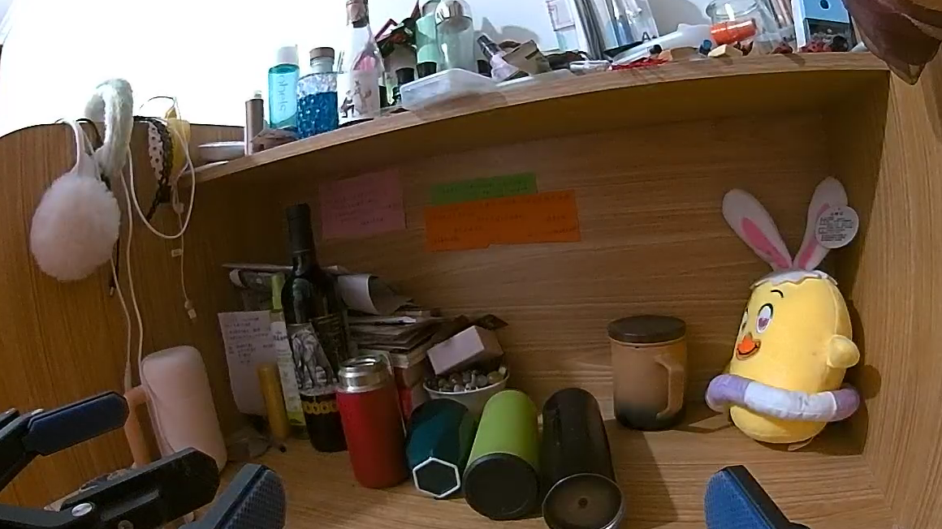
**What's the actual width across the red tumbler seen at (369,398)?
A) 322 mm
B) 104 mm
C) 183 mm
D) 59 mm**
D

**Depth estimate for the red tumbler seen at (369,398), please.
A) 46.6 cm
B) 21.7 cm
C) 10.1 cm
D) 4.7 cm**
A

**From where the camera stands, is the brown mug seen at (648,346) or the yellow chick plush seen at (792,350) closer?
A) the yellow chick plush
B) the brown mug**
A

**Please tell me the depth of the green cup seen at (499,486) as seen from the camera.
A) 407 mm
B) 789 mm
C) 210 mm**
A

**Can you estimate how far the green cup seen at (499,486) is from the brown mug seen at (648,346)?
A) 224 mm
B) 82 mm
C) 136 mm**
A

